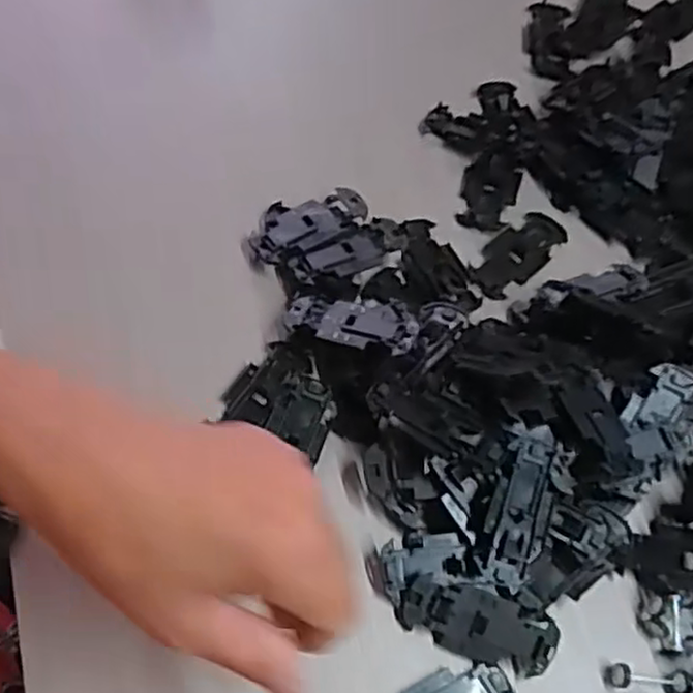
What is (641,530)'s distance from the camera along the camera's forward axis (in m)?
0.360

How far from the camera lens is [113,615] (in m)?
0.280

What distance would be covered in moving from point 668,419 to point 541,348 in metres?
0.067

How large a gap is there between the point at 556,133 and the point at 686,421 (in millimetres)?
186

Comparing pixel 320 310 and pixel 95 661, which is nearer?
pixel 95 661

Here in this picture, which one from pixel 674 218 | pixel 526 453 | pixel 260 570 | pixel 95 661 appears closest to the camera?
pixel 260 570

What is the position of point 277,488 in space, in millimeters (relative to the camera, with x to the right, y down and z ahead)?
(-22, 45, 213)

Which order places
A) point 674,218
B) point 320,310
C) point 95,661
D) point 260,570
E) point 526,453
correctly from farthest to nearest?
point 674,218, point 320,310, point 526,453, point 95,661, point 260,570

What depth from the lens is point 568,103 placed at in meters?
0.477

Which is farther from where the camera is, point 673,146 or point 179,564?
point 673,146

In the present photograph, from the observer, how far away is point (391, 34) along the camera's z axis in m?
0.649

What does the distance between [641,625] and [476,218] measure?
0.230 m

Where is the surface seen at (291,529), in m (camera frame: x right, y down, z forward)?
(-0.017, 0.055, 0.203)

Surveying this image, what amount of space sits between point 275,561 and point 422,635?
0.477ft

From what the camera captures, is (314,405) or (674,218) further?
(674,218)

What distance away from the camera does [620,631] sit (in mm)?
335

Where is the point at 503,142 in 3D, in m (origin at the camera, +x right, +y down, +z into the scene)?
(0.082, -0.109, 0.465)

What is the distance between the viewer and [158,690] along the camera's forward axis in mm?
278

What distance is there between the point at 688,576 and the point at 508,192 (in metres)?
0.227

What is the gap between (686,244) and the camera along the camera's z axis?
436 mm

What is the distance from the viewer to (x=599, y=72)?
516mm

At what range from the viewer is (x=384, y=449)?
0.341m

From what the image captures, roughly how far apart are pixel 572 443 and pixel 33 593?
25.0 cm
